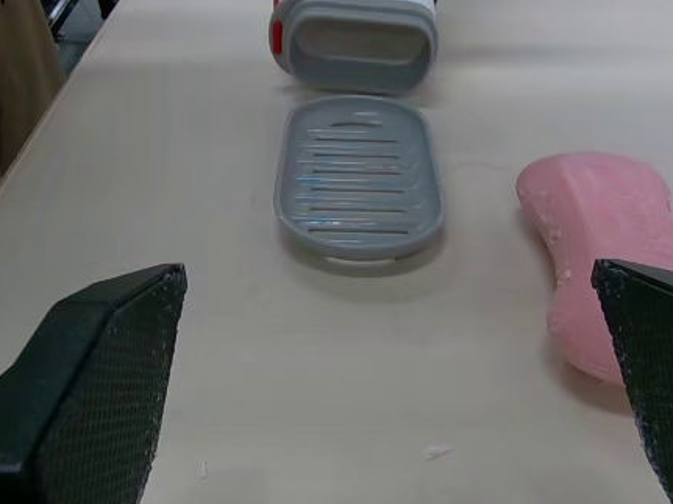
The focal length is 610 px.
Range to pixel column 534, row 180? 0.186 m
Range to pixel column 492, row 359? 0.157 m
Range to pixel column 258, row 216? 0.199 m
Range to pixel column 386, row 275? 0.180 m
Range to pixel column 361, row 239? 0.178 m
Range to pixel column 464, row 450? 0.136 m
